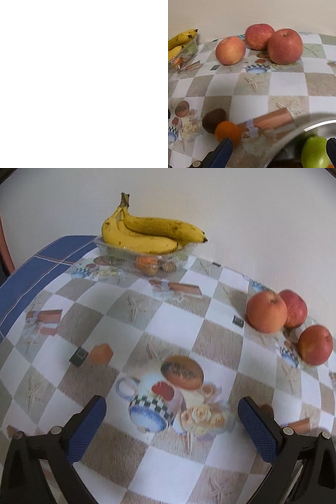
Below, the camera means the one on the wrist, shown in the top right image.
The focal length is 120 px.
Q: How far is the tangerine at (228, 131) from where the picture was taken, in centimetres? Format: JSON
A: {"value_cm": 15.1}
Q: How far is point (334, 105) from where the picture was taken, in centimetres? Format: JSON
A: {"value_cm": 16.1}
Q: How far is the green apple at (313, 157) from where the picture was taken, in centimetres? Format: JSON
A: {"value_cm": 10.4}
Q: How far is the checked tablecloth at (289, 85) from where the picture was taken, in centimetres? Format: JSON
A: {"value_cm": 21.0}
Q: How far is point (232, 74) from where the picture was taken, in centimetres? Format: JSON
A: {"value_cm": 26.4}
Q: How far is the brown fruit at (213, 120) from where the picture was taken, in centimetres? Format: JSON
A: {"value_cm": 17.4}
